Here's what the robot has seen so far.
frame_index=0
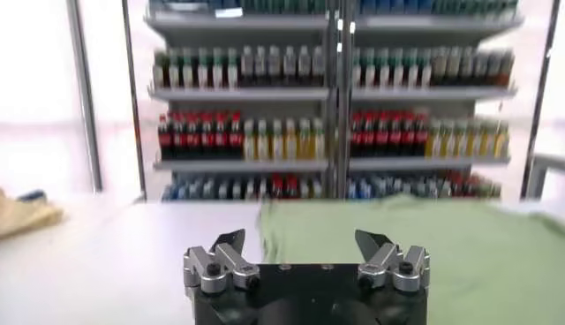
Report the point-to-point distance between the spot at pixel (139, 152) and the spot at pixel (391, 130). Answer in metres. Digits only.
1.26
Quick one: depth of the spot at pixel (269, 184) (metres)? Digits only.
1.62
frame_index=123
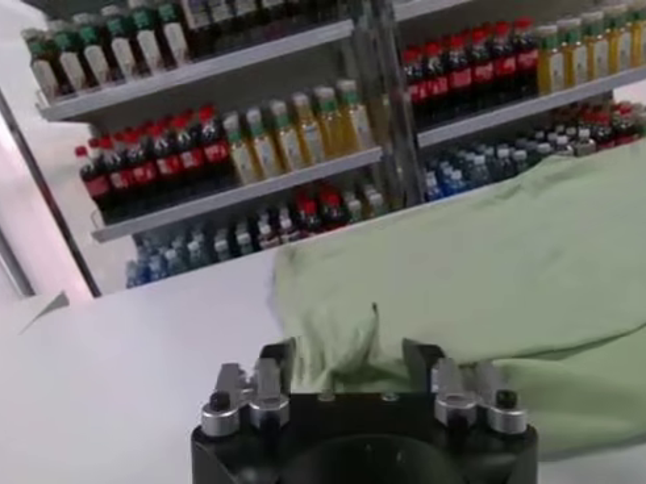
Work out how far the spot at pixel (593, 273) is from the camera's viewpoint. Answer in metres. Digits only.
0.33
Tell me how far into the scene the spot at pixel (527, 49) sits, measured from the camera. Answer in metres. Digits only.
1.29
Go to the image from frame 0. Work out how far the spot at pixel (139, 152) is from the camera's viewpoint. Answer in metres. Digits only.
1.36
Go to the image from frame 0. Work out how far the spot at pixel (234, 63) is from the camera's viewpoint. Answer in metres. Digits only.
1.42
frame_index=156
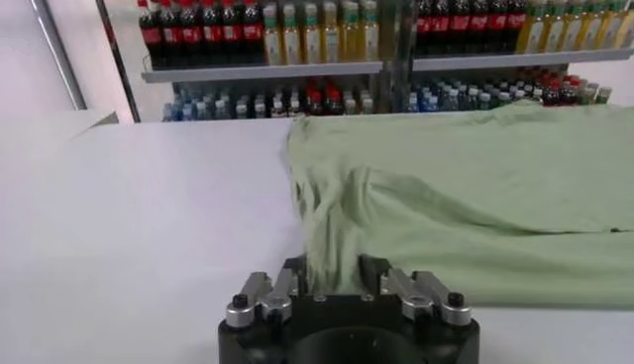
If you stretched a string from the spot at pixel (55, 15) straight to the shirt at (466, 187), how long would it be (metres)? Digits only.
2.21
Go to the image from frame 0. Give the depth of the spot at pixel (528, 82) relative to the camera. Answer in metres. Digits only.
1.51
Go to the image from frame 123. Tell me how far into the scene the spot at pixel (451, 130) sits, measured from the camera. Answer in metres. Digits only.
1.29
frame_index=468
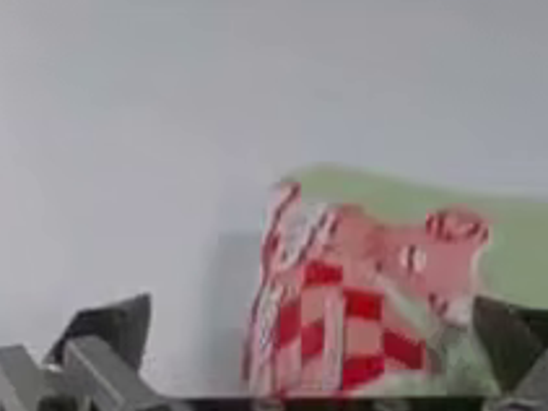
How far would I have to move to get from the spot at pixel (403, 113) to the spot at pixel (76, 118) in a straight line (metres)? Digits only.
0.15
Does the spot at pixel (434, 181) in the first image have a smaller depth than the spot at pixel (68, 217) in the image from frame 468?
No.
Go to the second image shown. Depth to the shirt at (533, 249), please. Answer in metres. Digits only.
0.38
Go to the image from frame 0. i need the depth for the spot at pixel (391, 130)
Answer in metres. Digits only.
1.51
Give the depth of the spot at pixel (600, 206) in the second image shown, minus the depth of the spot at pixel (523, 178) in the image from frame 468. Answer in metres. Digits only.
0.06
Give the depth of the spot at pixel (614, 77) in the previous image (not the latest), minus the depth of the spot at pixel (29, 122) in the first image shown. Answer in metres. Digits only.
-0.33
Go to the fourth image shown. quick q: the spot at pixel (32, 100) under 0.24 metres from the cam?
No.
